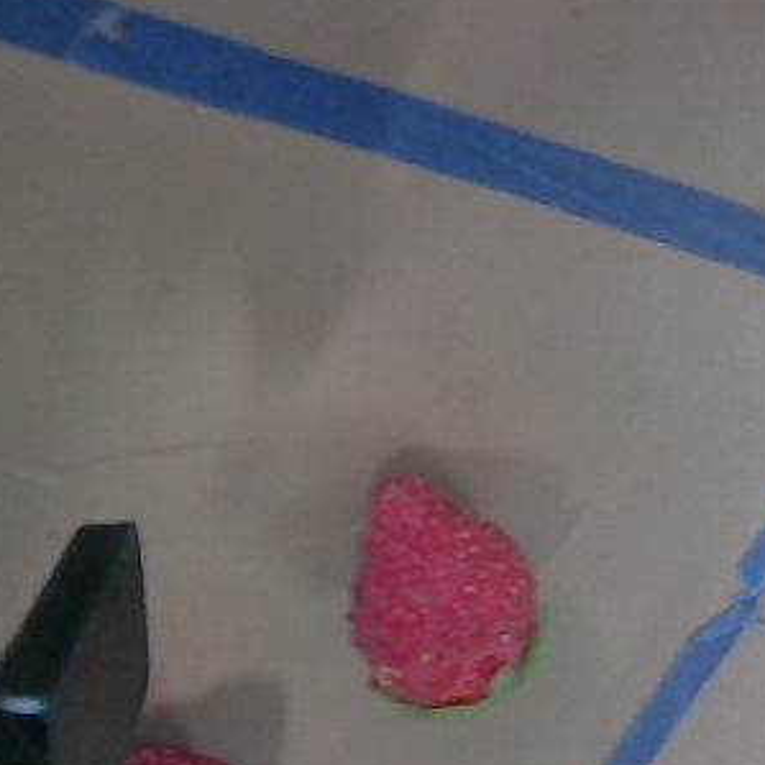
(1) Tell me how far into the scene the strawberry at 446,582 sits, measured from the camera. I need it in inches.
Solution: I'd say 7.2 inches.
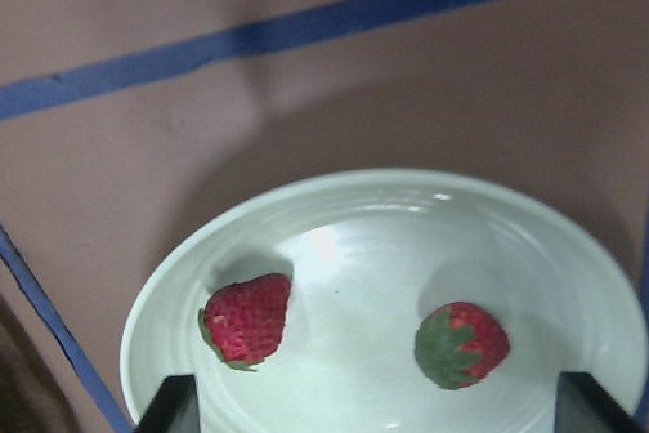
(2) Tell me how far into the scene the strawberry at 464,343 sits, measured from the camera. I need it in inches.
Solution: I'd say 8.2 inches.
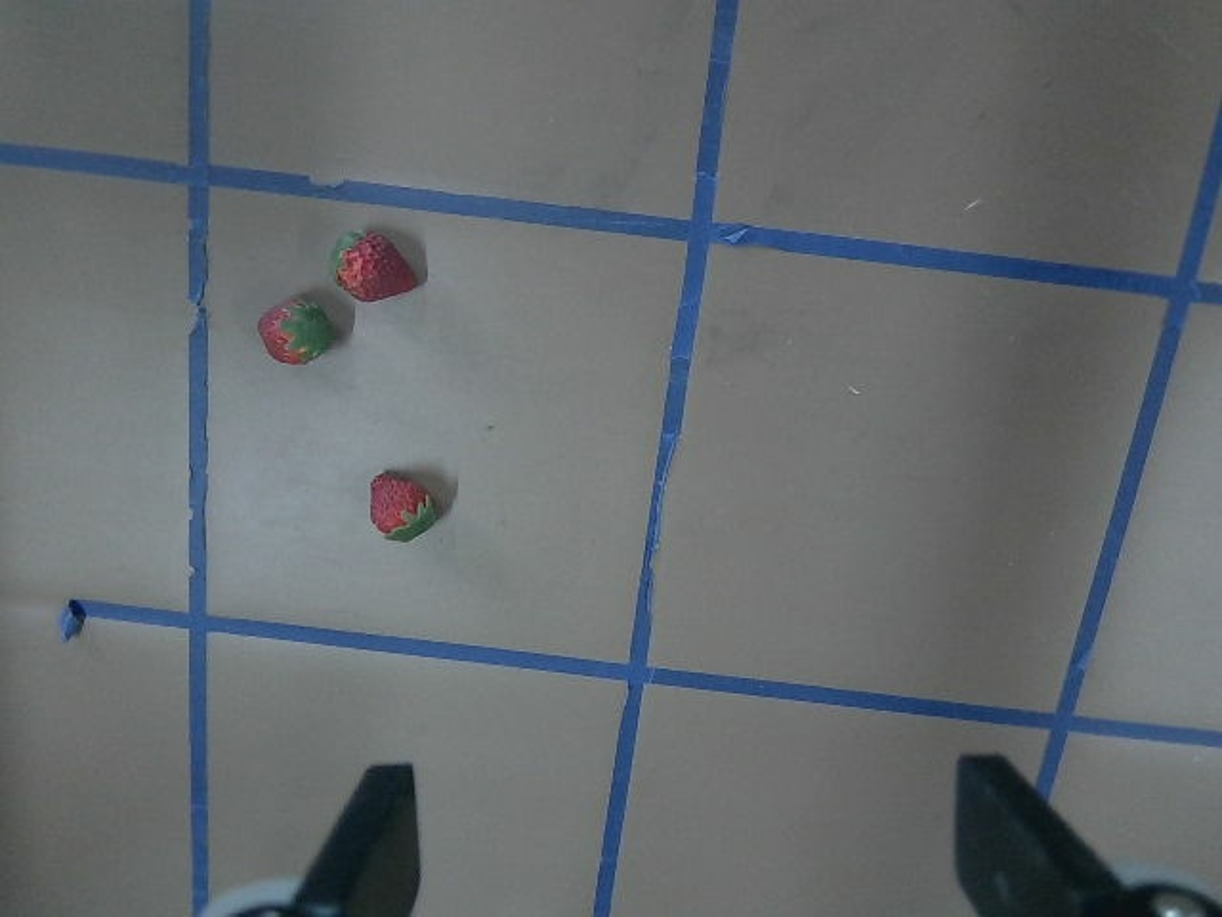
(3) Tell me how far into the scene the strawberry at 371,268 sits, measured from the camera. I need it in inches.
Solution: I'd say 16.1 inches.
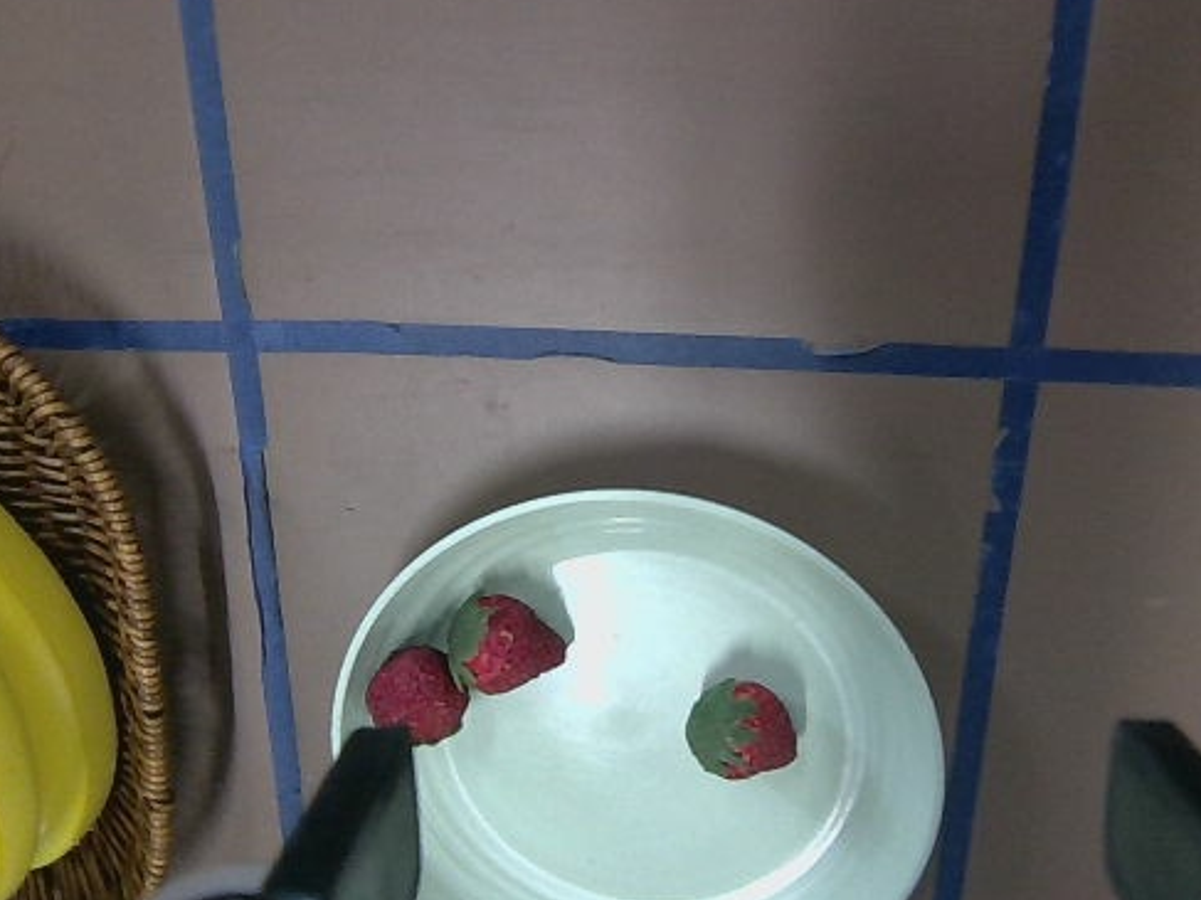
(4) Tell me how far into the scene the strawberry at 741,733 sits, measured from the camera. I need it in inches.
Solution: I'd say 13.8 inches.
